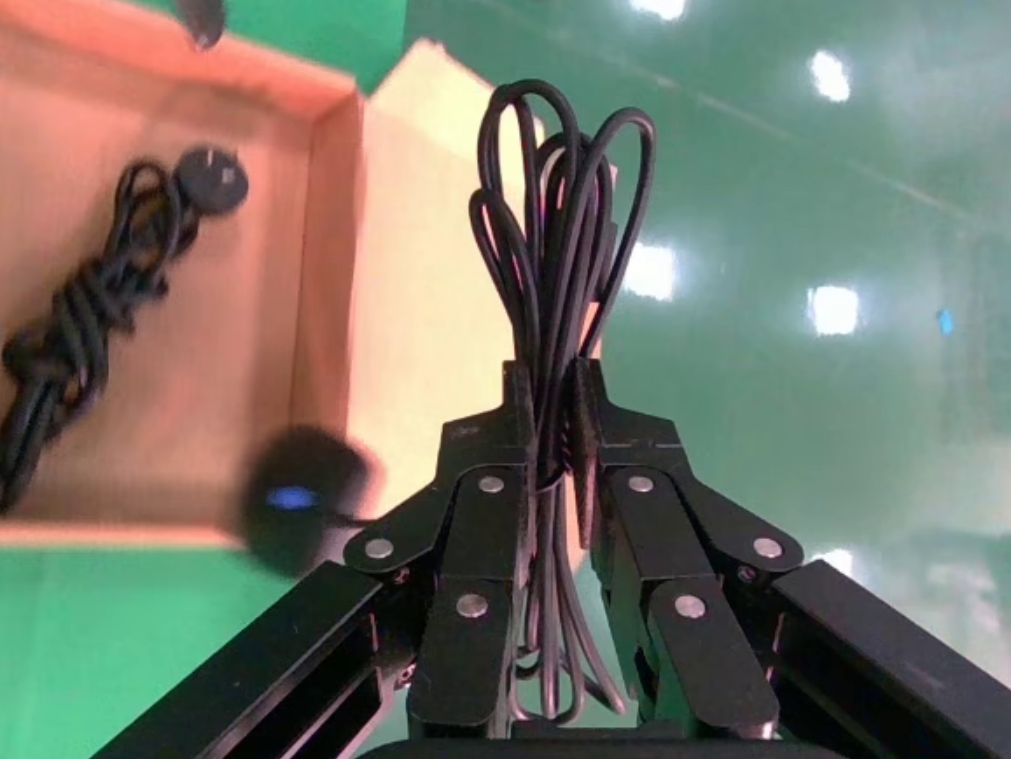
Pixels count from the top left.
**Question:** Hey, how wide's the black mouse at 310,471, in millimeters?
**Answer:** About 61 mm, judging by the image.

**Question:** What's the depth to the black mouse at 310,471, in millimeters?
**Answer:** Estimated at 428 mm.

